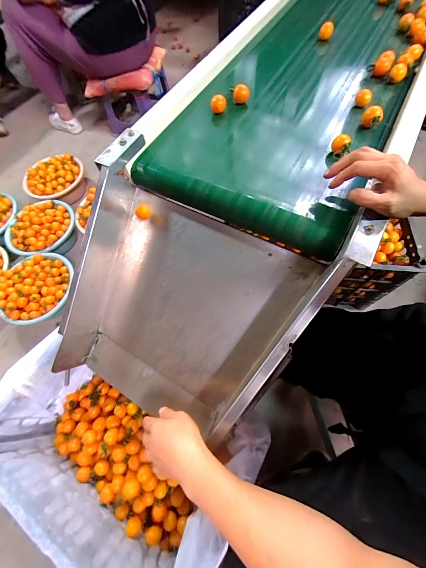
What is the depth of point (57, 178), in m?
0.986
